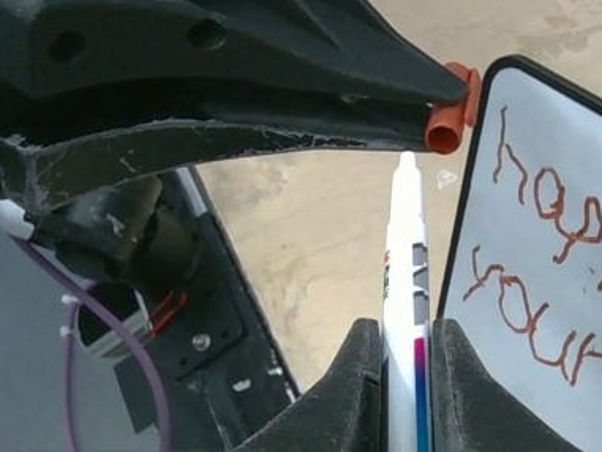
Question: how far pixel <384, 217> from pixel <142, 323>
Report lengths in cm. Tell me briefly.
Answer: About 22.0 centimetres, straight-line.

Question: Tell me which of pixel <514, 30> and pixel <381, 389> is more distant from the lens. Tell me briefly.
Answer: Pixel <514, 30> is farther.

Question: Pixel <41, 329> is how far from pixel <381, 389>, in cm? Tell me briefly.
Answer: 60.3 centimetres or so.

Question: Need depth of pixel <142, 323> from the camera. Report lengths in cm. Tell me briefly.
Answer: Roughly 59.4 centimetres.

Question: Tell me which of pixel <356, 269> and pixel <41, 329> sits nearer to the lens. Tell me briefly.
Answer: Pixel <356, 269>.

